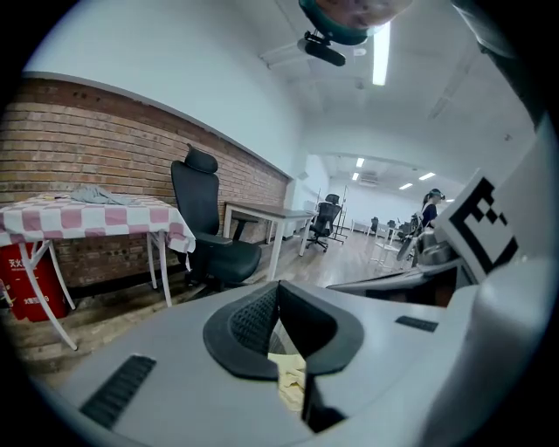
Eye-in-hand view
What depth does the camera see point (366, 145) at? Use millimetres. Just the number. 2100
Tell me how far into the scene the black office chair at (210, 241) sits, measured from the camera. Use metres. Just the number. 0.546
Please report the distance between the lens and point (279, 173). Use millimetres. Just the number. 2443
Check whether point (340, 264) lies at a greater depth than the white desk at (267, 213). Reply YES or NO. YES
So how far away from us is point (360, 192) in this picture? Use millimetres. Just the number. 5228
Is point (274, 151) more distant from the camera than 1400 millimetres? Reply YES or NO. YES
